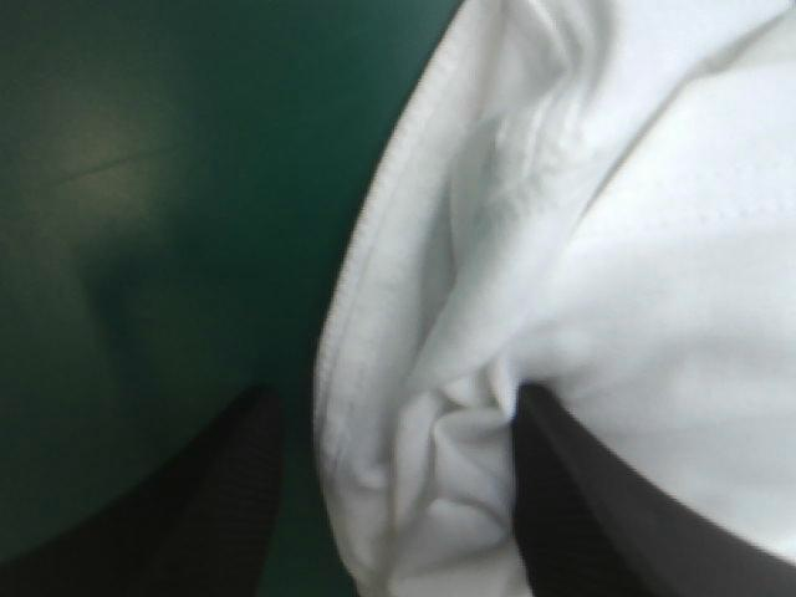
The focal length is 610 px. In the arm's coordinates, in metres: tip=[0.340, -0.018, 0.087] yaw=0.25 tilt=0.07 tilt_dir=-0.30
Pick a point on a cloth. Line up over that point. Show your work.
Cloth: at (576, 226)
Spot straight below the gripper: (401, 429)
Error right in the image: about 0.026 m
Error up in the image: about 0.045 m
Image right, in the arm's axes = (cos(yaw), sin(yaw)) = (cos(0.25), sin(0.25)) = (0.969, 0.247)
Image up, in the arm's axes = (-sin(yaw), cos(yaw)) = (-0.247, 0.969)
Move = error right * image right + error up * image up = 0.026 * (0.969, 0.247) + 0.045 * (-0.247, 0.969) = (0.014, 0.050) m
Target = tip + move = (0.340, -0.018) + (0.014, 0.050) = (0.354, 0.032) m
Length of the move = sqrt(0.014^2 + 0.050^2) = 0.052 m
Lined up before the move (within 0.02 m)? 0.052 >= 0.02, so no
